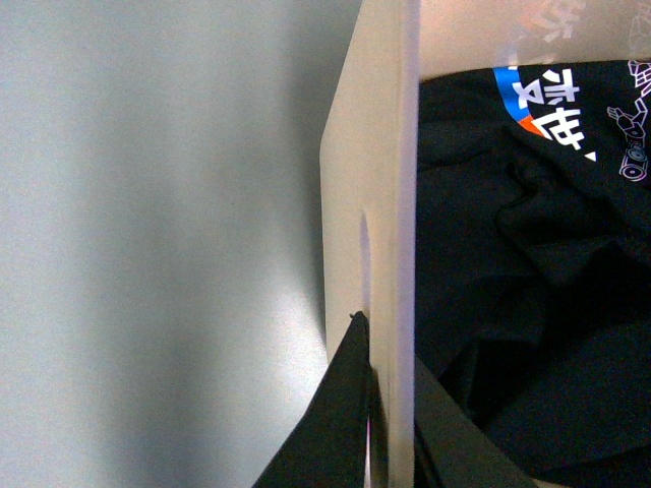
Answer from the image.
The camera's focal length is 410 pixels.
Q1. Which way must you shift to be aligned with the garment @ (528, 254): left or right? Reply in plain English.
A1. The side of the gripper that the garment @ (528, 254) is on is the right.

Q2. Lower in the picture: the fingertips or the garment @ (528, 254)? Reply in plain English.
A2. The fingertips are lower in the picture.

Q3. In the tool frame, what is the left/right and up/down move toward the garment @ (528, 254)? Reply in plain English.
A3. The in-plane displacement from the gripper axis to the garment @ (528, 254) amounts to 11.2 cm to the right and 5.7 cm down.

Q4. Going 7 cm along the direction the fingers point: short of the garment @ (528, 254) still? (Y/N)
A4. Y

